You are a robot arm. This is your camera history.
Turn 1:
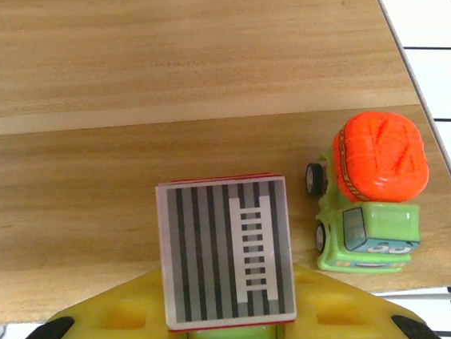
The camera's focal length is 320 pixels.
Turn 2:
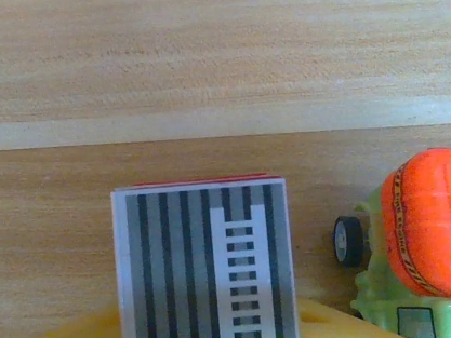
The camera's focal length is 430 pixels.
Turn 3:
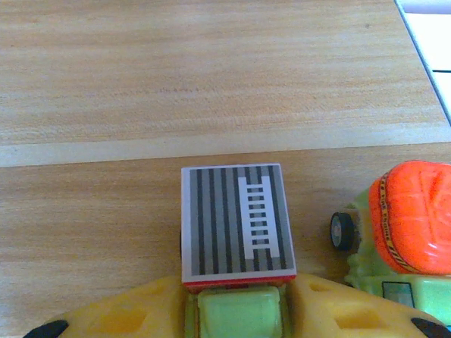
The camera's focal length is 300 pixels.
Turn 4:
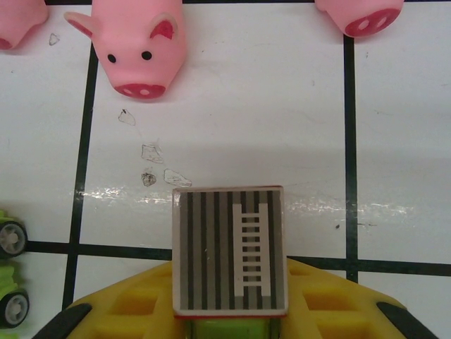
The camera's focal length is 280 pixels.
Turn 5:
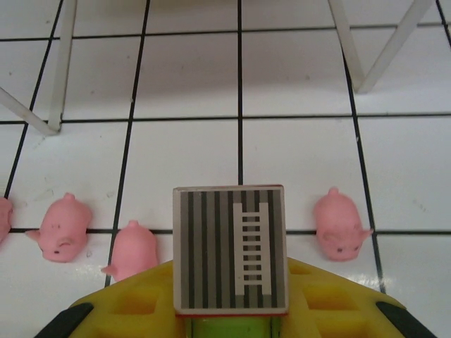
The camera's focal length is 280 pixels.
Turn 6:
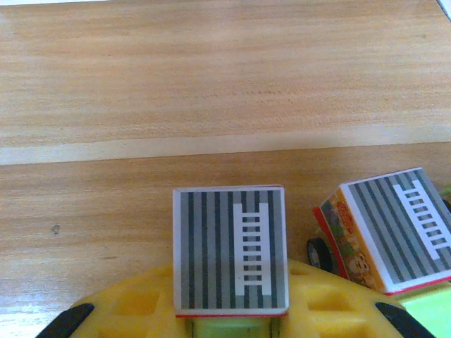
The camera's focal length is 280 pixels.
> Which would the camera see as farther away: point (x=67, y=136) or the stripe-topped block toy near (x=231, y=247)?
Point (x=67, y=136)
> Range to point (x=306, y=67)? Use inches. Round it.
Around 6 inches
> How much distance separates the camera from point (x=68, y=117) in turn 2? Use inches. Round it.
Around 5 inches
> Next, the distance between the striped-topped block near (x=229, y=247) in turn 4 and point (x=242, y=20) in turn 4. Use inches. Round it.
Around 4 inches
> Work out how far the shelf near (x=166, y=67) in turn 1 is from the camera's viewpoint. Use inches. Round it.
Around 6 inches
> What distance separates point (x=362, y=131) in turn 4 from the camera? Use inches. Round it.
Around 4 inches
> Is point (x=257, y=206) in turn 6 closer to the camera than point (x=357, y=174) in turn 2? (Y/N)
Y
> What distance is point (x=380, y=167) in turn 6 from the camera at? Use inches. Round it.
Around 5 inches
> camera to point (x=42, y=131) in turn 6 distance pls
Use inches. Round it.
Around 5 inches
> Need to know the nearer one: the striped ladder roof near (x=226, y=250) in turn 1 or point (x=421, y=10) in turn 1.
The striped ladder roof near (x=226, y=250) in turn 1
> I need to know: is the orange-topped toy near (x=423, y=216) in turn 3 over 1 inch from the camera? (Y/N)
Y
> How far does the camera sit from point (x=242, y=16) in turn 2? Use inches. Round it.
Around 6 inches
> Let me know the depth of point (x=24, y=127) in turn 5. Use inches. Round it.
Around 10 inches
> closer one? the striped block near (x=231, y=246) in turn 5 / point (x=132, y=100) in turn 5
The striped block near (x=231, y=246) in turn 5
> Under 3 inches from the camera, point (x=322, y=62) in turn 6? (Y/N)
N
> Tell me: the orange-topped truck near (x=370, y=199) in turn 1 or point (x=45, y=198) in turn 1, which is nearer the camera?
The orange-topped truck near (x=370, y=199) in turn 1
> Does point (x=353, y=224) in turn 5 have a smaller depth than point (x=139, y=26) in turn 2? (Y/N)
N
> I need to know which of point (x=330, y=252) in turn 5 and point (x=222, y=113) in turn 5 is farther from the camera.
Point (x=222, y=113) in turn 5
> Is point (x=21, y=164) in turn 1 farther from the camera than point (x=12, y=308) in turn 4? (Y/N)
Y
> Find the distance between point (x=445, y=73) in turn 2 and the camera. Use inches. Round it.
Around 6 inches
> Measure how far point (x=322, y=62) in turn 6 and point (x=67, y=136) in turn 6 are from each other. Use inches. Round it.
Around 5 inches
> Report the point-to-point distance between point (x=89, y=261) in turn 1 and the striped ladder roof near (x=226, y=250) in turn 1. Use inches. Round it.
Around 3 inches
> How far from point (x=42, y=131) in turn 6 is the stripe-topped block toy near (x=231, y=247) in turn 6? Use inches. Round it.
Around 5 inches
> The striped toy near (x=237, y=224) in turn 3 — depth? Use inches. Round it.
Around 3 inches
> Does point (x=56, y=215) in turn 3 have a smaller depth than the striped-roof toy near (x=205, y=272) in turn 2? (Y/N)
N
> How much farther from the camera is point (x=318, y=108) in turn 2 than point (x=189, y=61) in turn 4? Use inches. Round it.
1 inch
